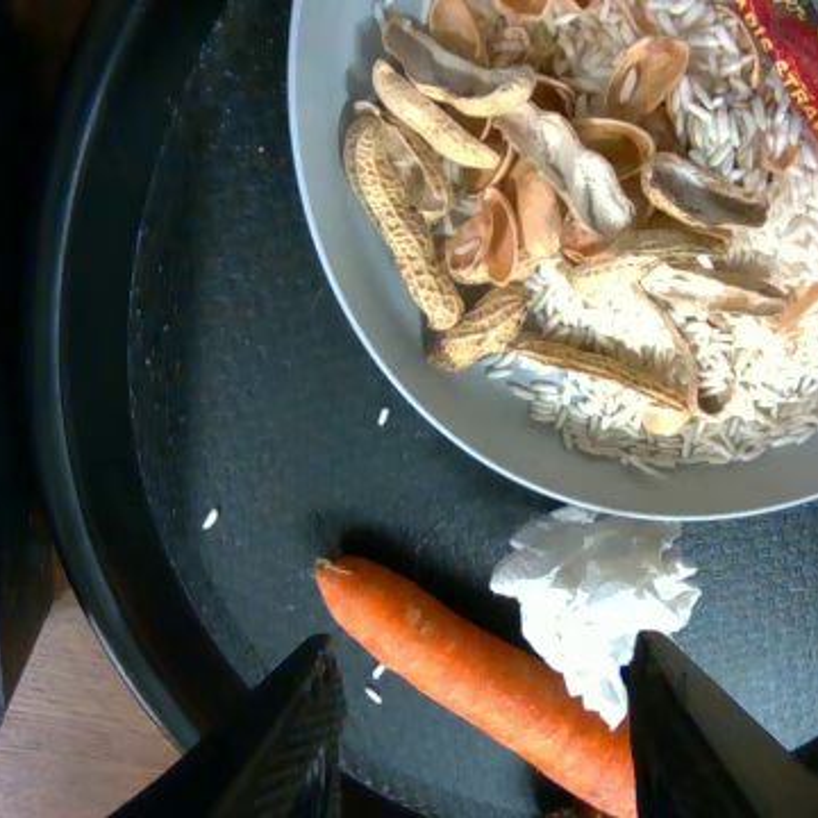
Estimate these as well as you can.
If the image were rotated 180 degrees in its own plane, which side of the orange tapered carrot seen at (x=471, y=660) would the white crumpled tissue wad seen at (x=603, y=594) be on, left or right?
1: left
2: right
1
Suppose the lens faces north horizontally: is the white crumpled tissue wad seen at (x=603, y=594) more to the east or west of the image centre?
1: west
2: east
2
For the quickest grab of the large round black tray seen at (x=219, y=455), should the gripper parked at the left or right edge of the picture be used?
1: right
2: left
2
